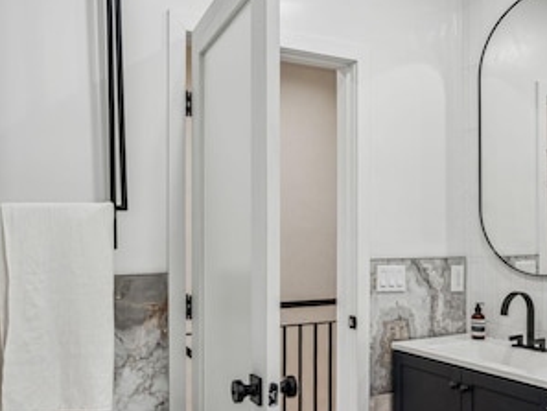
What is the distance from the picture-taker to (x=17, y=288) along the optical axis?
5.50ft

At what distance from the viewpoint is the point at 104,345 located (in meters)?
1.76

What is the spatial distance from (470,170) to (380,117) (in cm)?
55

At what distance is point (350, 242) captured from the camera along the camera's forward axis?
101 inches

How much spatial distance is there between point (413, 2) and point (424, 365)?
1697mm

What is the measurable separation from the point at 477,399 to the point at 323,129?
7.19 ft

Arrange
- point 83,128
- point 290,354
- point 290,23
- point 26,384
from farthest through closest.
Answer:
1. point 290,354
2. point 290,23
3. point 83,128
4. point 26,384

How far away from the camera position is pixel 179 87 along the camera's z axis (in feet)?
7.02

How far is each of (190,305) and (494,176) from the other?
5.12ft

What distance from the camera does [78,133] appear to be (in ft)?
6.45

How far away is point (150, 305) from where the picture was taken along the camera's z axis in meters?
2.02

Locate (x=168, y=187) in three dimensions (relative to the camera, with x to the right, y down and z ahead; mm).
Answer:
(-390, -65, 2103)

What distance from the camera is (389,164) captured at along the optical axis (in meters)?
2.68

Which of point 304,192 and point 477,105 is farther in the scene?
point 304,192

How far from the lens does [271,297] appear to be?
134 cm

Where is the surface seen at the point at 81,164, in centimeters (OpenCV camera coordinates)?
(-66, -14, 197)

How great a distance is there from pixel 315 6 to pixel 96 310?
5.21 ft

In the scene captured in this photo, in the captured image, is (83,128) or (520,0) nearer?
(83,128)

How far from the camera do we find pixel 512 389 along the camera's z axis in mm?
2047

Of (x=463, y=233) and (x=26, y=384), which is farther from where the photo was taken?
(x=463, y=233)

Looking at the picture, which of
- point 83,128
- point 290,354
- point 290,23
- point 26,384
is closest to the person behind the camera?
point 26,384

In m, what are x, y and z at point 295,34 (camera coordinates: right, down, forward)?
(0.09, -0.72, 2.45)

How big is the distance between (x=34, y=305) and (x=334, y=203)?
2510mm
